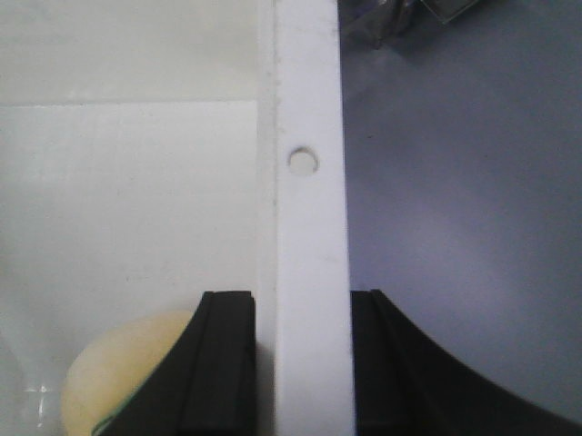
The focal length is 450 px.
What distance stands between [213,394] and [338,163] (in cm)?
4.9

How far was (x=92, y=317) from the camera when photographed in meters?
0.348

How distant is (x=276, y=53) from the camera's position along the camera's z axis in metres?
0.101

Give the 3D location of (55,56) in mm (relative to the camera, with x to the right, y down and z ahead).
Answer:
(-163, -102, 315)

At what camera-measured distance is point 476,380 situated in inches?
3.00

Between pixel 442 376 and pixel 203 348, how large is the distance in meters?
0.044

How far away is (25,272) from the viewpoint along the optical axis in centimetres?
35.8

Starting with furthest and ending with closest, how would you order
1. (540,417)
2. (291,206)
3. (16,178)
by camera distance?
(16,178) → (291,206) → (540,417)

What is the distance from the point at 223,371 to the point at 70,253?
32.8 centimetres

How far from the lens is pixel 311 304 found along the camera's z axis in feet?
0.272

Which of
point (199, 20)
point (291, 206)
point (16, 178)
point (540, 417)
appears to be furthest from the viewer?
point (16, 178)

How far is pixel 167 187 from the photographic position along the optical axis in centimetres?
39.8

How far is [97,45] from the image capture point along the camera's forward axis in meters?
0.301

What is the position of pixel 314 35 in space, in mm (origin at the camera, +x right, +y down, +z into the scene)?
(5, -39, 104)

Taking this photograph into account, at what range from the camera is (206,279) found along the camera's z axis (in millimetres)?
360

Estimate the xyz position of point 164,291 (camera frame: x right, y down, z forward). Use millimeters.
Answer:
(-100, 70, 356)

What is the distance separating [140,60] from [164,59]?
17mm

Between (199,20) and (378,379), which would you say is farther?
(199,20)

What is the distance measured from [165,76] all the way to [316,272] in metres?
0.334

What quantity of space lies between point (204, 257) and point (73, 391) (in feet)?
0.456

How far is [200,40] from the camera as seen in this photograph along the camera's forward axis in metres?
0.299

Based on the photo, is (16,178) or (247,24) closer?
(247,24)

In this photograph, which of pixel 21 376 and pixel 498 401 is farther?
pixel 21 376
